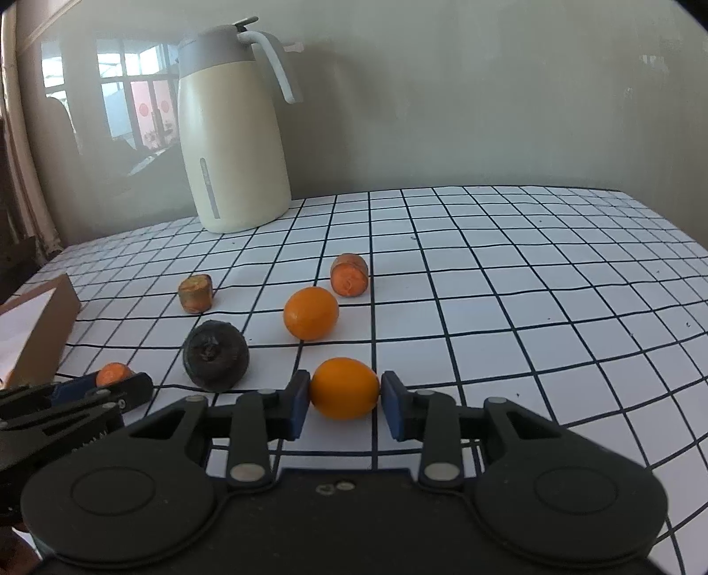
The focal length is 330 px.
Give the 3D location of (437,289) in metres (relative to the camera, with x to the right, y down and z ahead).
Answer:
(0.068, -0.009, 0.246)

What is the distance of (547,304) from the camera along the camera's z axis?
21.2cm

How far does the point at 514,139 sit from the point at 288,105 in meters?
0.350

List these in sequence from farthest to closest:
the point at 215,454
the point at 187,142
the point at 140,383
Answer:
the point at 187,142
the point at 140,383
the point at 215,454

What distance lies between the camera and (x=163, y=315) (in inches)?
10.29

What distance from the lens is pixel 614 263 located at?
0.797 feet

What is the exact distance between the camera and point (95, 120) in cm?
41.5

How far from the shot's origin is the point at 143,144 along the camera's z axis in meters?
0.451

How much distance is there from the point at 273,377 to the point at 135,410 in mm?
97

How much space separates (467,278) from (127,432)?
248 mm

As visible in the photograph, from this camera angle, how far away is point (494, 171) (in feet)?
1.501

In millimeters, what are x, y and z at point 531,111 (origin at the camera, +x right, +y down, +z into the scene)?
(287, -298, 396)

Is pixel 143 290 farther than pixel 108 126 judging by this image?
No

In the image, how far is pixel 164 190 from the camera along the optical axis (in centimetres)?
50.0

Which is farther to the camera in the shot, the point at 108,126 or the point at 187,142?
the point at 108,126

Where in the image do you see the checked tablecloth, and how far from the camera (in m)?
(508, 309), 0.215 m

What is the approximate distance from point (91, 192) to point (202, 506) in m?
0.723

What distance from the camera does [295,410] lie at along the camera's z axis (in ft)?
0.327
